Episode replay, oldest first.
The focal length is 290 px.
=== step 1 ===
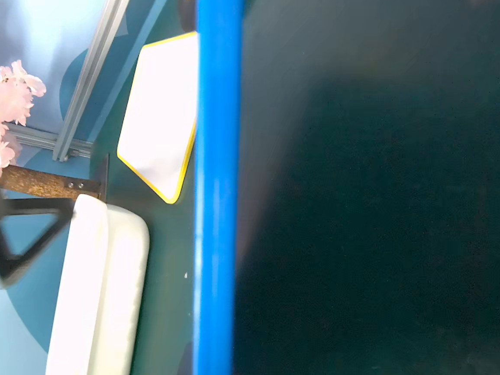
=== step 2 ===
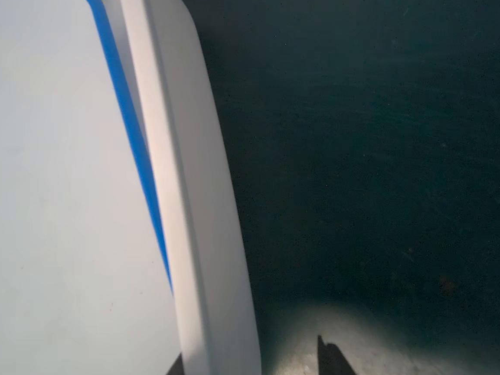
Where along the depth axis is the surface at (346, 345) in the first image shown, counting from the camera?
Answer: 179 mm
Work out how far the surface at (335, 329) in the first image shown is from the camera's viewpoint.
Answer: 185 mm
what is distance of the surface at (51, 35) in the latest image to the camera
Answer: 136 mm
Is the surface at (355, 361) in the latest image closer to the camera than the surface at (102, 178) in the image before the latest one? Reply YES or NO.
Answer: YES
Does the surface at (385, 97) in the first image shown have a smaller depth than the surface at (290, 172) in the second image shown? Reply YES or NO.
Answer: NO
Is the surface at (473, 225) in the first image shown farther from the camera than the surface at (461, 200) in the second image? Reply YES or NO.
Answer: YES
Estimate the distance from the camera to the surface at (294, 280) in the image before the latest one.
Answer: 212 mm
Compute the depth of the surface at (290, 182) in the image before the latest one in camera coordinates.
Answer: 231 mm
